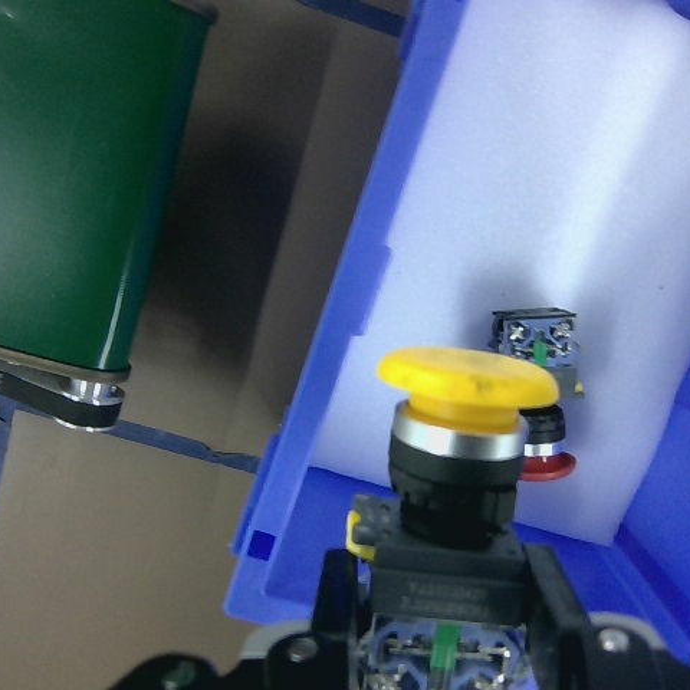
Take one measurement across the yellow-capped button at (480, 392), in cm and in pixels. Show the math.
True span ≈ 4.0 cm
Edge pixels: (381, 377), (550, 403)
Apparent span = sqrt((550 - 381)^2 + (403 - 377)^2) = 171 px
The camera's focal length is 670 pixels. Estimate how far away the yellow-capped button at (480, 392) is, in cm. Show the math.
Depth = focal length * true span / apparent span = 670 * 4.0 / 171 = 15.7 cm
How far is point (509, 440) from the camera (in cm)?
14.9
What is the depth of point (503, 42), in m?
0.30
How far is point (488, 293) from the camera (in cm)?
32.6
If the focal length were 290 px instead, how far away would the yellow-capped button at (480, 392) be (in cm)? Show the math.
Depth = focal length * true span / apparent span = 290 * 4.0 / 171 = 6.8 cm
